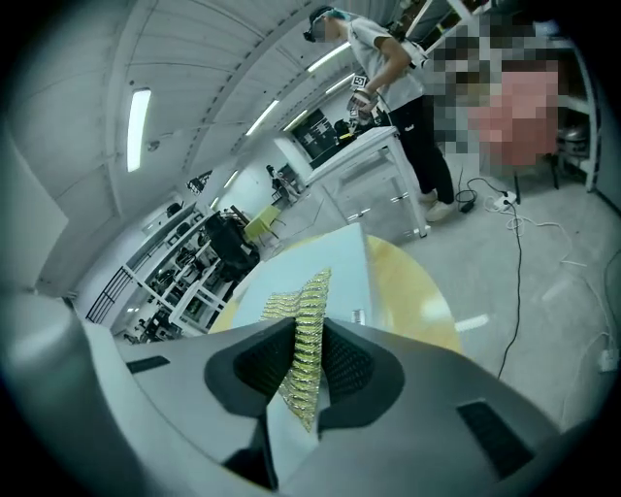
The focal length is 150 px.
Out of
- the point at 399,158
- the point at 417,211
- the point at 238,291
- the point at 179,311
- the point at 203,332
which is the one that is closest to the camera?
the point at 238,291

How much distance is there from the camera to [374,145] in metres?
0.696

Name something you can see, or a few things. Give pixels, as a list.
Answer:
- board (325, 257)
- cloth (307, 326)

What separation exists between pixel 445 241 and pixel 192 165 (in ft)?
16.865

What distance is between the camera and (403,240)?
1172 millimetres

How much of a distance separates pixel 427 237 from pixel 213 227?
7.413 ft

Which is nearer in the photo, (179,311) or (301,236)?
(179,311)

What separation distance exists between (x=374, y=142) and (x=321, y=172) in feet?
1.180

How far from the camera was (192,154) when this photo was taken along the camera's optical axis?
2.847 m

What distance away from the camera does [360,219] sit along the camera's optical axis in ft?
6.090

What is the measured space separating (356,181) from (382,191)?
1.264 metres

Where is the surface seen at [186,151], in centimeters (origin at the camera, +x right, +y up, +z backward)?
(-300.8, 238.8, -267.7)

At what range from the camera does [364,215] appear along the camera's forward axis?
1.874 m

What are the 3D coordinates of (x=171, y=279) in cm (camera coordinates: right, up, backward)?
(-257.2, -58.5, -217.5)

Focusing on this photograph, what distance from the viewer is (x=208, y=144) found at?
316.0 cm

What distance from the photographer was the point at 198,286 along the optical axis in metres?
1.668

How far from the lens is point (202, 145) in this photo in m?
2.712
